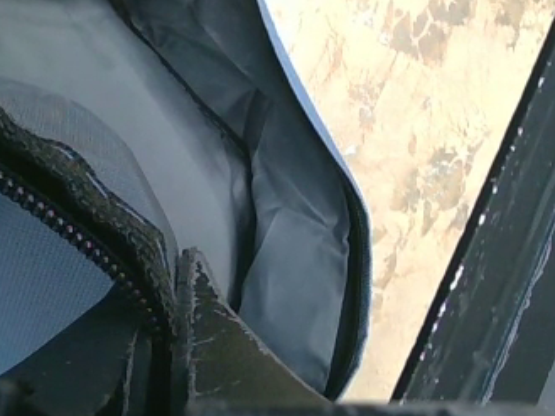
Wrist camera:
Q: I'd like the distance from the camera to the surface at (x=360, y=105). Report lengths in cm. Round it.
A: I'd say 41 cm.
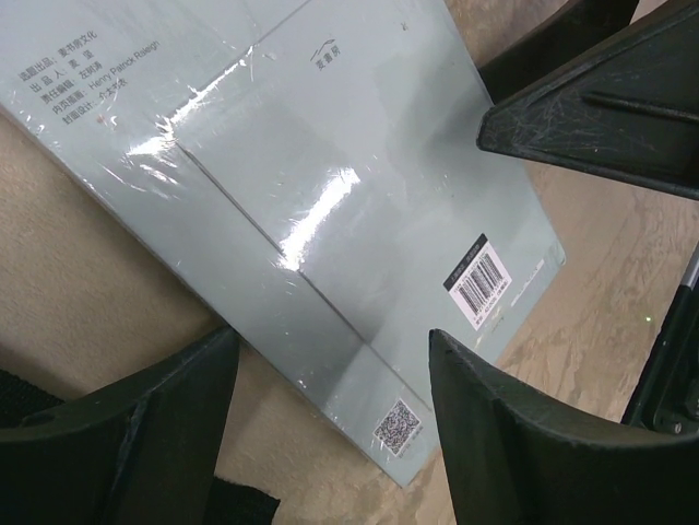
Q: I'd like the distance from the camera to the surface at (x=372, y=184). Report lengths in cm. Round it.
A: I'd say 16 cm.
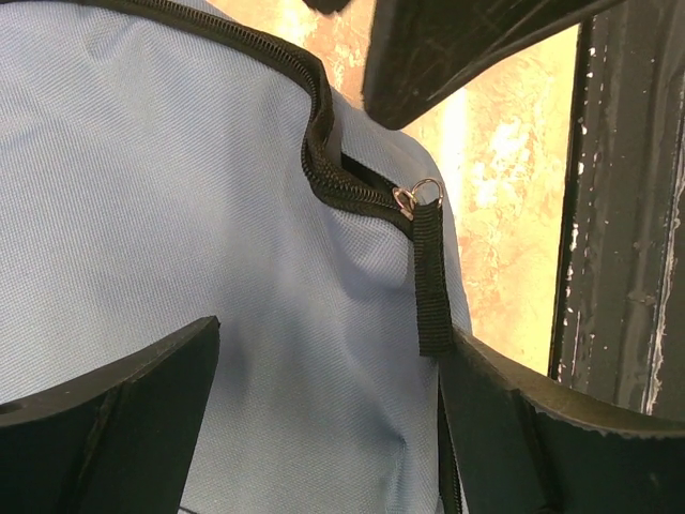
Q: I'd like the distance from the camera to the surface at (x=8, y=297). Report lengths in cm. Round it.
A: I'd say 16 cm.
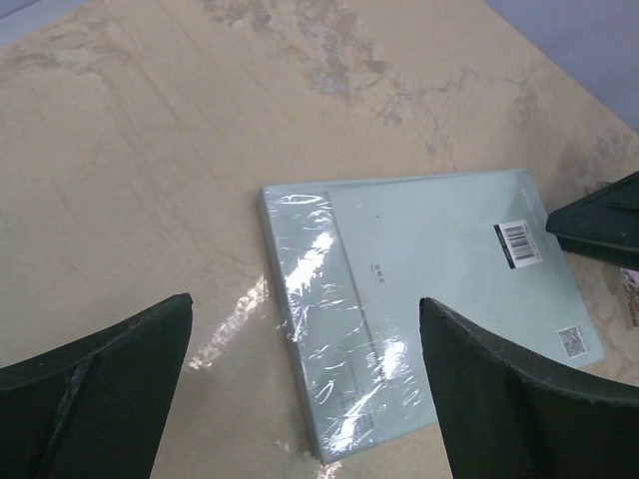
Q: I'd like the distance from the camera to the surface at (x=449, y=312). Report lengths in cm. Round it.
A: I'd say 12 cm.
